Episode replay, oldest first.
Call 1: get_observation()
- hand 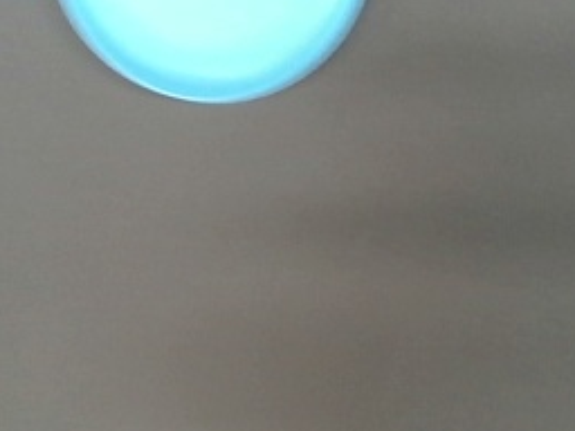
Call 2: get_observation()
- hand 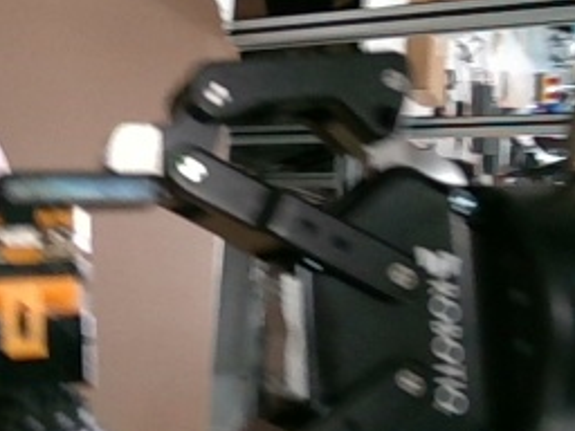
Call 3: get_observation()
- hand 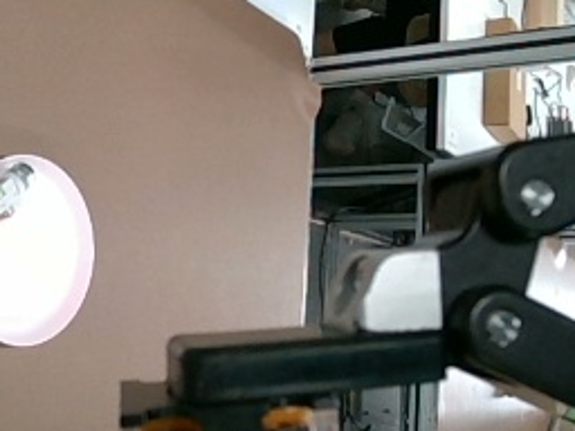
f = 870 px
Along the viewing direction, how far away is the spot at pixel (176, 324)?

roughly 1053 mm

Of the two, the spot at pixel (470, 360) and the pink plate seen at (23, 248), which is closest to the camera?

the spot at pixel (470, 360)

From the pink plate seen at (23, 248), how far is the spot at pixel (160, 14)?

roughly 369 mm

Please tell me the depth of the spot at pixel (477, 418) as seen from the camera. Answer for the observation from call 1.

roughly 624 mm

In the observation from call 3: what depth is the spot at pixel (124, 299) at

roughly 968 mm

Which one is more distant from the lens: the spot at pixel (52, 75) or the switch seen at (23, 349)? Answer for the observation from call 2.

the spot at pixel (52, 75)

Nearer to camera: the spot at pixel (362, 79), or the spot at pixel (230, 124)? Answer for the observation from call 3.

the spot at pixel (230, 124)

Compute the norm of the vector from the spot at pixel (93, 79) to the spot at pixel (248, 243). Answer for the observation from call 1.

roughly 146 mm

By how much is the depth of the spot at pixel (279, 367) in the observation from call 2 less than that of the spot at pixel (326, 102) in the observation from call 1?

345 mm

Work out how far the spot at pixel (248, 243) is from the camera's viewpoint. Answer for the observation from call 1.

roughly 579 mm

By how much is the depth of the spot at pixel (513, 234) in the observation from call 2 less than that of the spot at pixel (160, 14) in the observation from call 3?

825 mm

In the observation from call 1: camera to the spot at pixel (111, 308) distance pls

roughly 586 mm

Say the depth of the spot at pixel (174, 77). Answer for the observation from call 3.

roughly 1063 mm

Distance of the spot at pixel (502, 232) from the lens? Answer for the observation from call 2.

roughly 223 mm

